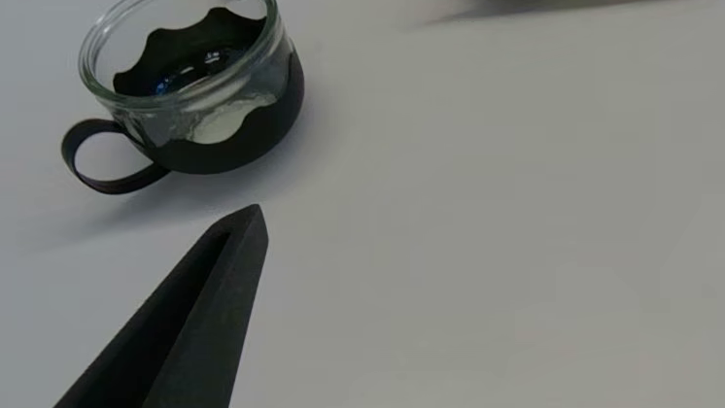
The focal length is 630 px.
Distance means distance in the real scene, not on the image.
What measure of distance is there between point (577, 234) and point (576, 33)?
108 mm

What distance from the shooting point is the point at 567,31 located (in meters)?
0.28

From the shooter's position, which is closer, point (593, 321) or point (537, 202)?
point (593, 321)

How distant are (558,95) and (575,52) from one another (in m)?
0.03

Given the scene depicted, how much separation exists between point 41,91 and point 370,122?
0.591 ft

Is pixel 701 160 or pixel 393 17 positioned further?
pixel 393 17

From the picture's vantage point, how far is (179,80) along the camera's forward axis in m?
0.29

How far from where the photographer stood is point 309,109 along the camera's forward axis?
0.29 metres

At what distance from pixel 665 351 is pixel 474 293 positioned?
2.57 inches

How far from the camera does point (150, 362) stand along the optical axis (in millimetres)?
89

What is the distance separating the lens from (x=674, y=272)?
196 mm

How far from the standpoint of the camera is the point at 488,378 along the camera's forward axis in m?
0.19

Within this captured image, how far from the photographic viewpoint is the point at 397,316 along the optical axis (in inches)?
8.50

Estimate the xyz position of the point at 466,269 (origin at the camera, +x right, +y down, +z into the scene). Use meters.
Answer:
(0.037, 0.023, 0.219)

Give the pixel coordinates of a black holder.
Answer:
(189, 78)

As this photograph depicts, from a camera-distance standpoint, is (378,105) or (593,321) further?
(378,105)

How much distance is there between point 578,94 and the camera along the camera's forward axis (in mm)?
254

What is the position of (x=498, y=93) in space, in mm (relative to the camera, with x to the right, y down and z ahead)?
(58, -47, 266)
